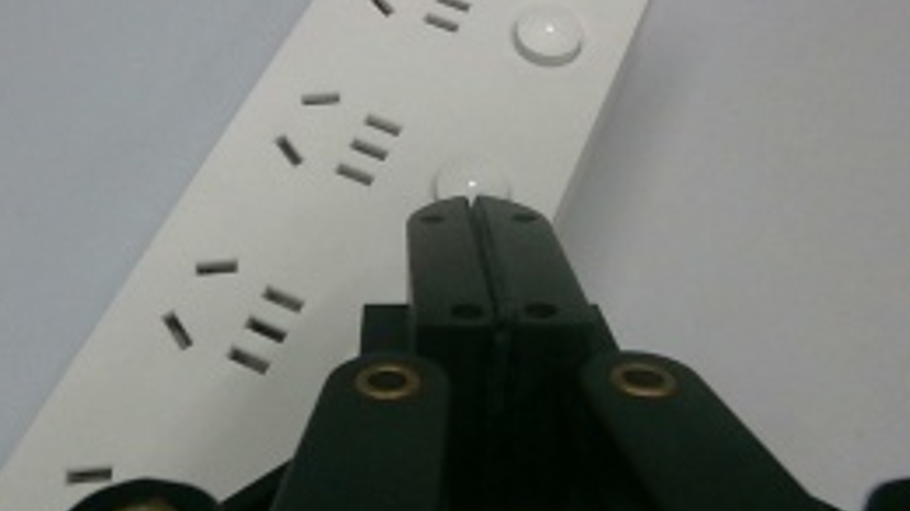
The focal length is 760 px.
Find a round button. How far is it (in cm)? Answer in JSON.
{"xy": [547, 29], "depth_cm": 16.8}
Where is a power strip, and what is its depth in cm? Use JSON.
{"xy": [428, 96], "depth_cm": 16.3}
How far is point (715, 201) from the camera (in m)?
0.187
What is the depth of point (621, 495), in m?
0.064
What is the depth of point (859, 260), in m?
0.180
